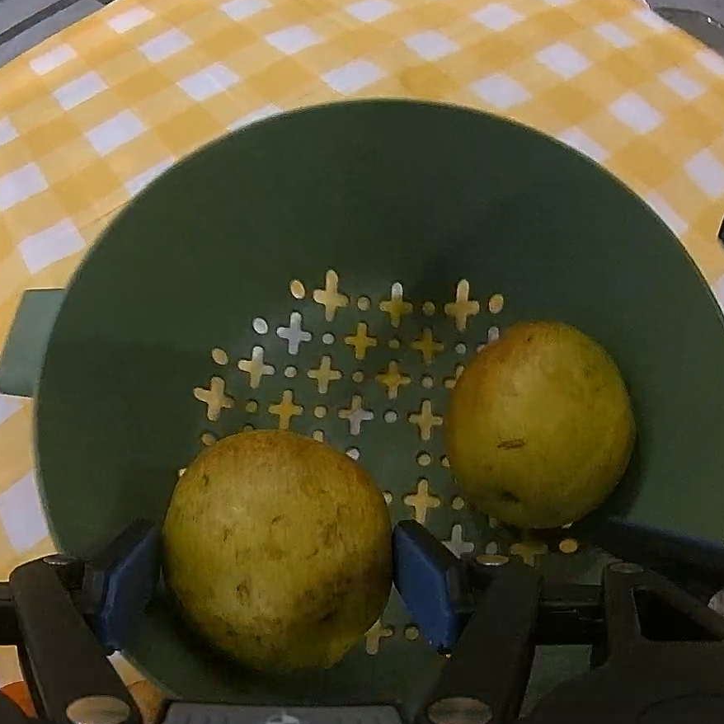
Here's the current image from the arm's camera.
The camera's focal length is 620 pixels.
Is the small brownish fruit at (x=276, y=527) small enough across to fit a 10 cm opening?
Answer:
Yep.
Depth to the small brownish fruit at (x=276, y=527), please. Tell me briefly.
Answer:
That's 12.9 cm.
please estimate depth for the green colander
Tell me briefly.
Answer:
Roughly 24.4 cm from the viewpoint.
